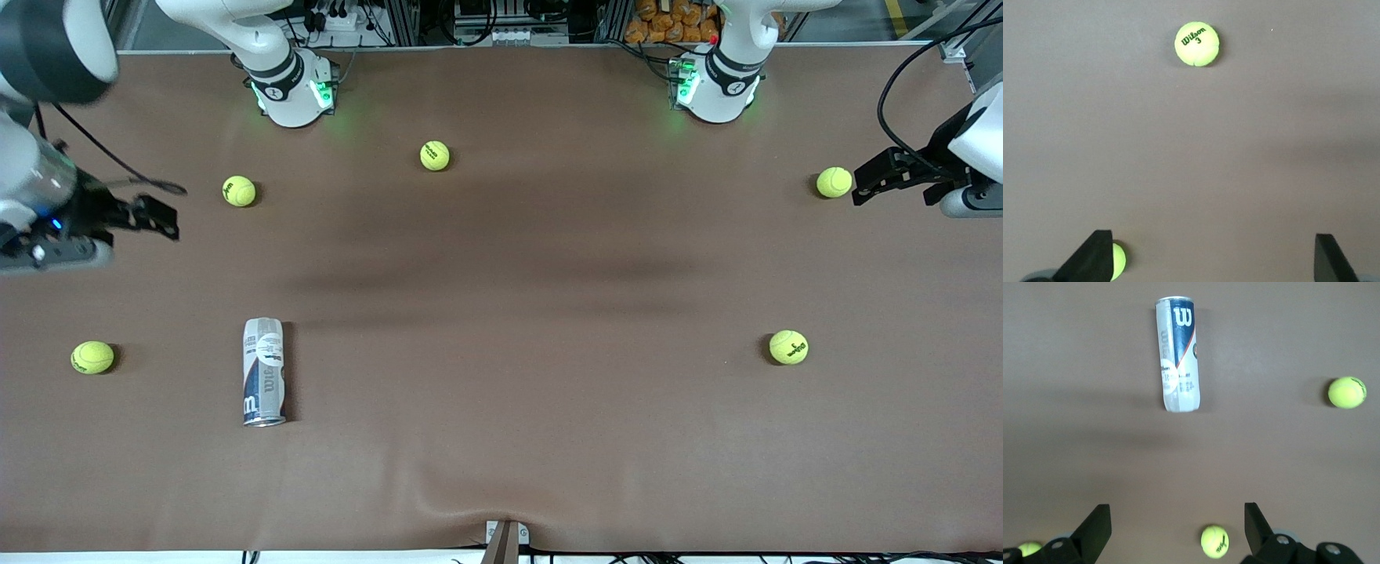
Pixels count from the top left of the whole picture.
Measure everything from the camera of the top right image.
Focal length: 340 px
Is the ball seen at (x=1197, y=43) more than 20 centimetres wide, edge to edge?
no

